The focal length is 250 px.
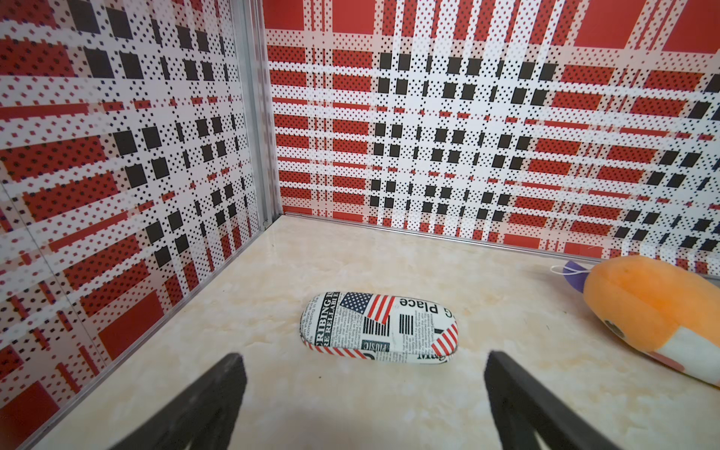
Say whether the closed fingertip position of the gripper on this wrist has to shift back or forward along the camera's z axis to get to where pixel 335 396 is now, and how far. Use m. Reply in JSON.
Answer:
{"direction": "forward", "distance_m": 0.130}

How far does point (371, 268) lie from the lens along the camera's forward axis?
384 millimetres

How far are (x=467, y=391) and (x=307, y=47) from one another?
19.63 inches

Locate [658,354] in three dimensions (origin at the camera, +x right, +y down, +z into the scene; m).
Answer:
(0.297, 0.125, 0.254)

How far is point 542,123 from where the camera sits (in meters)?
0.420

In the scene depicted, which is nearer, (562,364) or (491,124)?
(562,364)

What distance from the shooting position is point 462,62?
39.7cm

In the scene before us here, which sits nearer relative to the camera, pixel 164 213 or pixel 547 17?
pixel 164 213

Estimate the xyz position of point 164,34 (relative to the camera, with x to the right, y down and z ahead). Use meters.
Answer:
(-0.231, -0.204, 0.292)

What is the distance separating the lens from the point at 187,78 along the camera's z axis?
33.0 centimetres

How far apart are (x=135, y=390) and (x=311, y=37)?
1.564ft

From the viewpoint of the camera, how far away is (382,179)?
507 mm

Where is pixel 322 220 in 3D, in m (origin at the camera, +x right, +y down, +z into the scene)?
(-0.082, -0.004, 0.506)

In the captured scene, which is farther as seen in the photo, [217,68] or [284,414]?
[217,68]

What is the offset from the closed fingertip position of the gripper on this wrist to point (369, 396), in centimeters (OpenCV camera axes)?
(0.5, 9.6, 13.2)

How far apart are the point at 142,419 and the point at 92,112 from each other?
259 mm

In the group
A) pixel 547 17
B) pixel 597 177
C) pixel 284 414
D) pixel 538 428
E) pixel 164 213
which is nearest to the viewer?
pixel 538 428

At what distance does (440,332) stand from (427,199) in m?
0.299

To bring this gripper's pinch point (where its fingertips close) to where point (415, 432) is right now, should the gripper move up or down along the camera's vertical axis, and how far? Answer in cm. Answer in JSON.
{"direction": "down", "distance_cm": 11.0}

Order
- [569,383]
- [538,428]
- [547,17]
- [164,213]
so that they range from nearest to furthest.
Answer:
1. [538,428]
2. [569,383]
3. [164,213]
4. [547,17]

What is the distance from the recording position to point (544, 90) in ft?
1.307

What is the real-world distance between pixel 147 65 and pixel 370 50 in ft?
0.978

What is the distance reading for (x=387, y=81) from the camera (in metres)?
0.425

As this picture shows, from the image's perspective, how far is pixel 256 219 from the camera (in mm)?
538

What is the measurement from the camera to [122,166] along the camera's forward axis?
0.889 feet

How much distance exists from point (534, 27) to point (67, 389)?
693mm

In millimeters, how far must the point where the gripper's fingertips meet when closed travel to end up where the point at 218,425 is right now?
51
